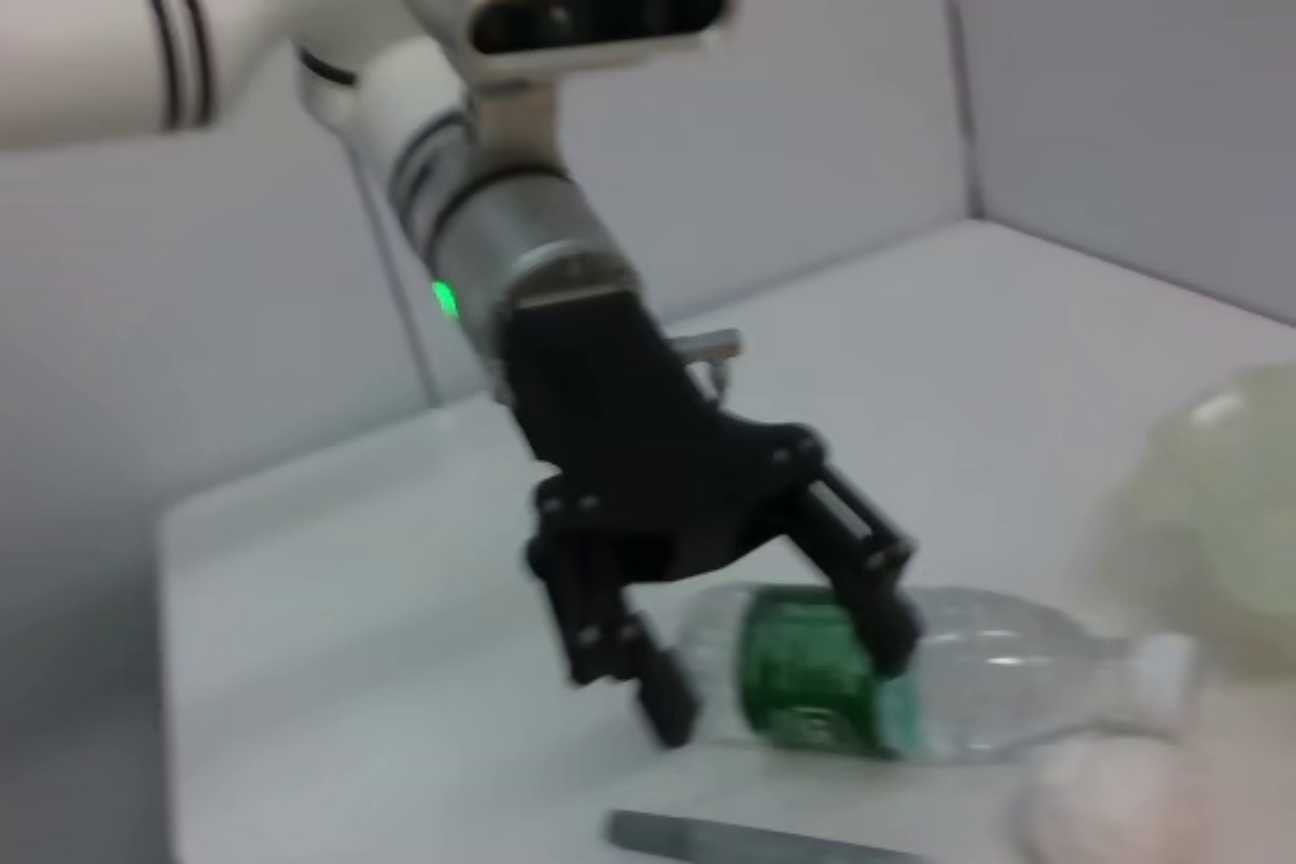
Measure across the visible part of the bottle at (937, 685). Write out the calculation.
True size ≈ 6.1 cm
Edges: (937, 762), (939, 589)
Apparent size = √((939 - 937)² + (762 - 589)²) = 173 px
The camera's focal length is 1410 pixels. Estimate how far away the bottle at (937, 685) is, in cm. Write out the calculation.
Distance = focal length · true size / apparent size = 1410 · 6.1 / 173 = 49.7 cm
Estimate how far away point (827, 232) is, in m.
0.98
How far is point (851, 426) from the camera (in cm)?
76.5
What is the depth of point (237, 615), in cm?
75.7
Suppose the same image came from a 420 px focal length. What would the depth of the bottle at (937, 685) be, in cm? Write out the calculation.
Distance = focal length · true size / apparent size = 420 · 6.1 / 173 = 14.8 cm
